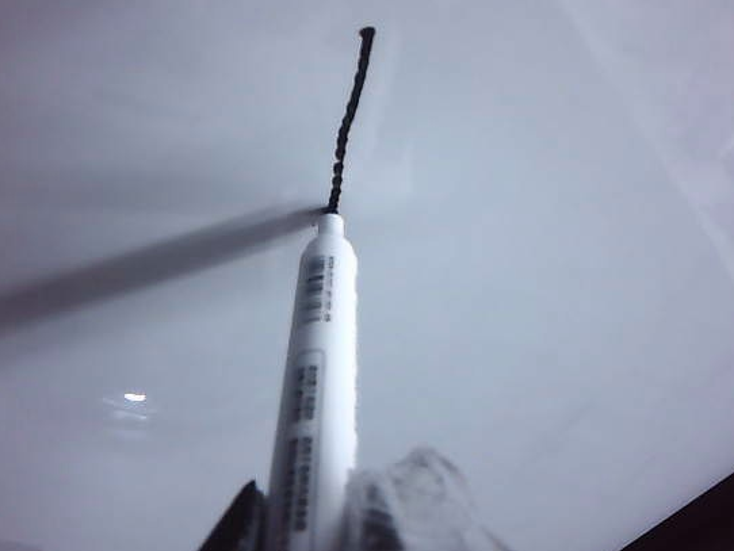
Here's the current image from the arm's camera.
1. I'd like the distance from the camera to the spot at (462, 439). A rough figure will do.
Around 0.25 m
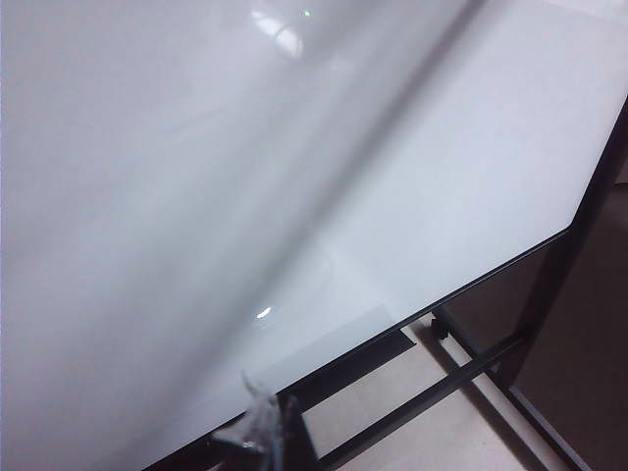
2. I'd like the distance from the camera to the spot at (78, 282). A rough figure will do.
Around 0.31 m
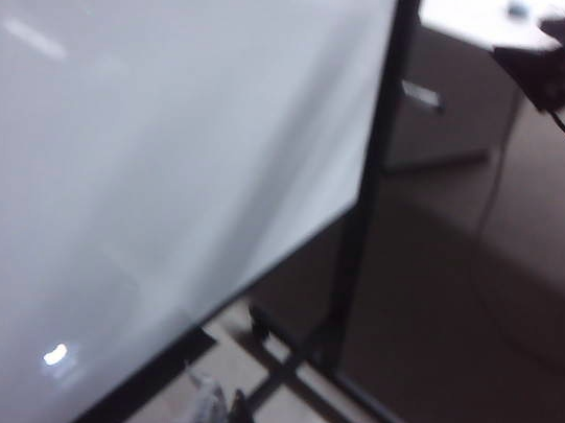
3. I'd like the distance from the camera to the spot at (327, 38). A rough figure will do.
Around 0.48 m
